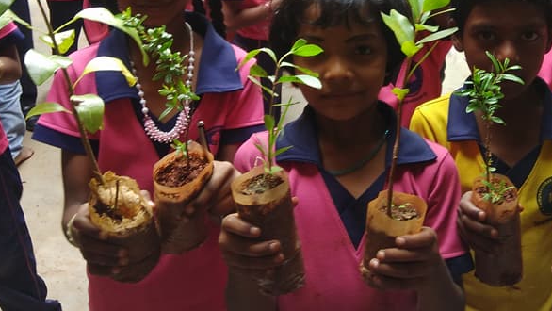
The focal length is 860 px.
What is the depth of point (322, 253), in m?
1.090
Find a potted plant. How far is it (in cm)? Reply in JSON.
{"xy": [414, 51], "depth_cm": 96.7}
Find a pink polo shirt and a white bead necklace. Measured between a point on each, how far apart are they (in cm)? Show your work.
Pink polo shirt: at (136, 161), depth: about 116.7 cm
White bead necklace: at (185, 106), depth: about 112.6 cm
Gap across the image: about 10.8 cm
Depth gap = 116.7 - 112.6 = 4.1 cm
Distance = sqrt(gap across the image^2 + depth gap^2) = sqrt(10.8^2 + 4.1^2) = 11.6 cm
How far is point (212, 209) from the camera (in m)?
1.061
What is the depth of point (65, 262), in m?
2.087
